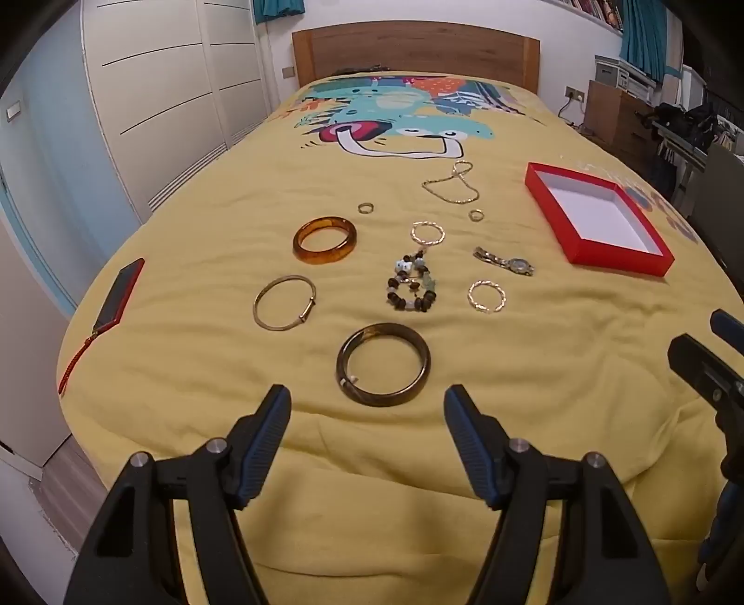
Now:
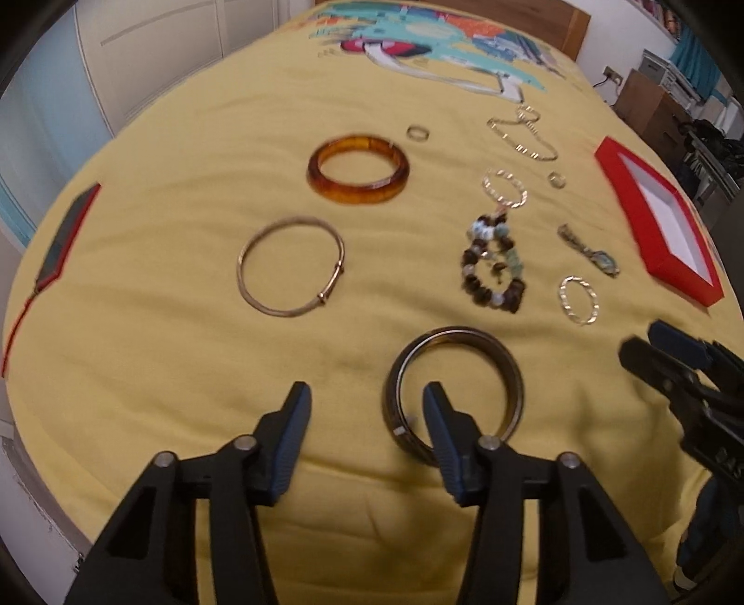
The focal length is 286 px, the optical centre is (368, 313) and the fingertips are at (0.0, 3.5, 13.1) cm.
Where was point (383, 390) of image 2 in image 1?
[336, 364]
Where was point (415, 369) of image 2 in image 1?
[356, 351]
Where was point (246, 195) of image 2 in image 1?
[254, 265]
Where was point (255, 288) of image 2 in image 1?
[263, 317]
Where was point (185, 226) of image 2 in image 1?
[217, 287]
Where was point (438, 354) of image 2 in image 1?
[372, 342]
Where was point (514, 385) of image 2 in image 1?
[424, 356]
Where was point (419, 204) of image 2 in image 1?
[363, 257]
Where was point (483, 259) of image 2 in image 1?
[404, 283]
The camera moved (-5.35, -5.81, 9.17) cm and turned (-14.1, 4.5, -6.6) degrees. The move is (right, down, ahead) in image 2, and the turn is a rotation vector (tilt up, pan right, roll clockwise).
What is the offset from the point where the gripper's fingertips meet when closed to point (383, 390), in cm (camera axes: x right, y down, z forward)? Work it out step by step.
Same point in image 1: (336, 364)
Lens distortion: small
Corrected for the turn = (336, 364) rotated by (14.1, -4.5, 6.6) degrees = (312, 288)
Disparity in y = 288 - 390 = -102 px
Pixels from centre = 288 - 313 = -25 px
Depth = (focal length * move down - pixels from centre * move ahead) / disparity = (286 * (-5.81) - (-25) * 9.17) / (-102) = (-1661.66 - (-229.25)) / (-102) = -1432.41 / (-102) = 14.0 cm
Right of the camera = (x - centre x) * depth / focal length = (383 - 368) * 14.0 / 286 = 0.7 cm
Down from the camera = (y - centre y) * depth / focal length = (390 - 313) * 14.0 / 286 = 3.8 cm
From the fingertips = (right, down, depth) - fingertips = (0.7, 3.8, 14.0) - (0.0, 3.5, 13.1) = (0.7, 0.3, 0.9) cm
Between the fingers? maybe
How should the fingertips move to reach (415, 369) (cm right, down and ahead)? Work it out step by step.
Same point in image 1: (356, 351)
Lens distortion: small
Corrected for the turn = (356, 351) rotated by (14.1, -4.5, 6.6) degrees = (333, 277)
Disparity in y = 277 - 369 = -92 px
Pixels from centre = 277 - 313 = -36 px
Depth = (focal length * move down - pixels from centre * move ahead) / disparity = (286 * (-5.81) - (-36) * 9.17) / (-92) = (-1661.66 - (-330.12)) / (-92) = -1331.54 / (-92) = 14.5 cm
Right of the camera = (x - centre x) * depth / focal length = (415 - 368) * 14.5 / 286 = 2.4 cm
Down from the camera = (y - centre y) * depth / focal length = (369 - 313) * 14.5 / 286 = 2.8 cm
From the fingertips = (right, down, depth) - fingertips = (2.4, 2.8, 14.5) - (0.0, 3.5, 13.1) = (2.4, -0.7, 1.4) cm
Between the fingers? no
